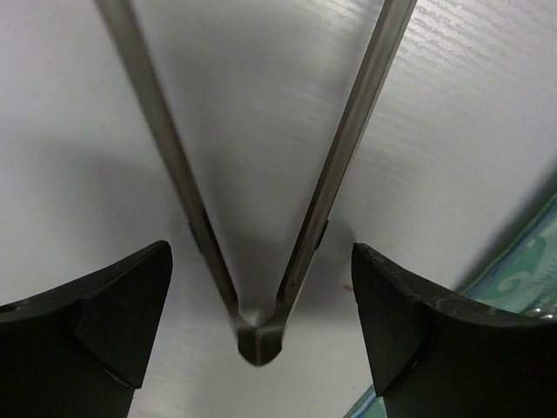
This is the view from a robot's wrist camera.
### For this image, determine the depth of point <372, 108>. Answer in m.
0.124 metres

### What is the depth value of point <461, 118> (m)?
0.125 metres

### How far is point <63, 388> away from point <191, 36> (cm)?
10.8 centimetres

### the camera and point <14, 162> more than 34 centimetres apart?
nope

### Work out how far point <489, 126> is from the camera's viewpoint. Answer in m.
0.126 metres

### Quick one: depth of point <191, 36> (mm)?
115 millimetres

